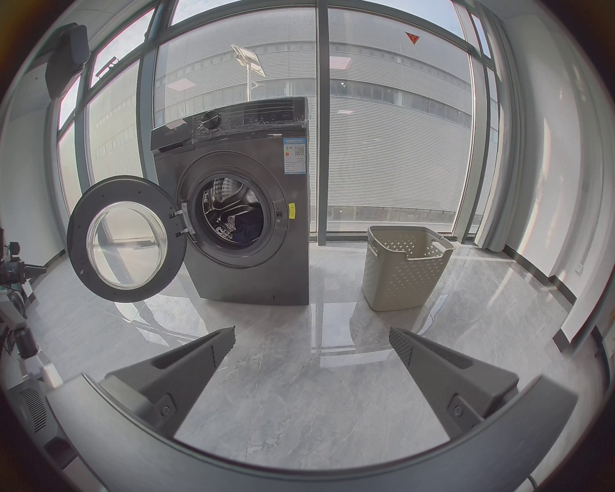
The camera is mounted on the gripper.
### Identify whichever of point 333,335 and point 408,150 lies farther from the camera.
point 408,150

### Give me the difference in range between point 203,204 and point 277,389, the first being farther. I need it in cm.
approx. 11.1 centimeters

### depth from camera for point 356,179
I need it in cm.
approx. 120.0 centimeters

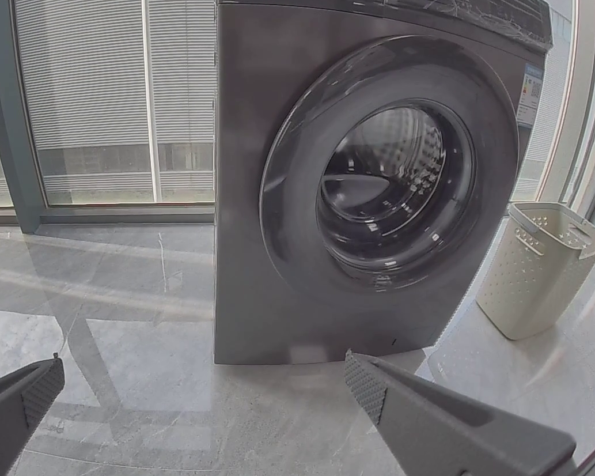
### Identify whichever of point 357,445 and point 47,106 lies farther from the camera.
point 47,106

### Give me the difference in range between point 126,114 and point 373,53, the first being farther. I need it in cm.
approx. 56.3 centimeters

### depth from camera for point 99,126
I need it in cm.
approx. 92.2 centimeters

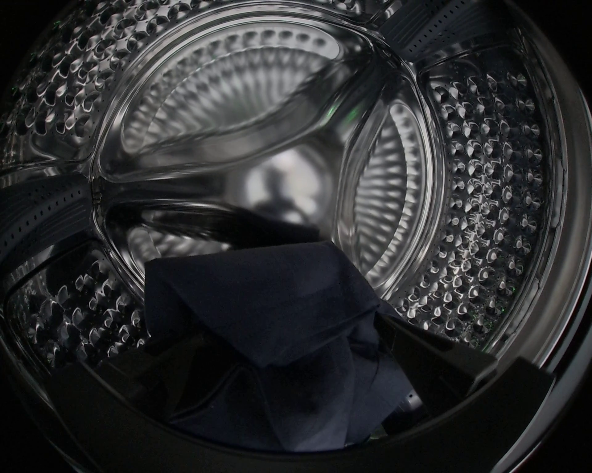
### Identify whichever of point 229,98 and point 439,274 lies farther from the camera.
point 439,274

### Give me the difference in range between point 433,197 and point 227,144, the first being farther. I need it in cm.
approx. 7.0 centimeters

### depth from camera for point 218,214
I need it in cm.
approx. 15.0 centimeters

